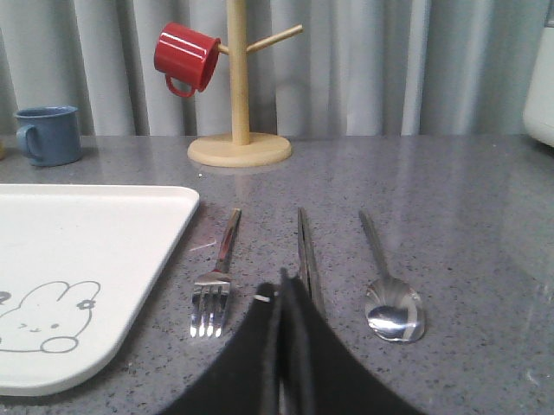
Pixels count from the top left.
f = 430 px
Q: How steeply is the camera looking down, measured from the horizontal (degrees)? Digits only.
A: 24
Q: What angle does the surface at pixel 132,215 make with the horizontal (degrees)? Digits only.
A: 0
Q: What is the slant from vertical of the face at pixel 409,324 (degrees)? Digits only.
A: 89
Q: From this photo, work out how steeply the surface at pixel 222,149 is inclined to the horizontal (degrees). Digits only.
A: 1
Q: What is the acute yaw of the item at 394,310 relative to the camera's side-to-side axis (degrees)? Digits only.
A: 82
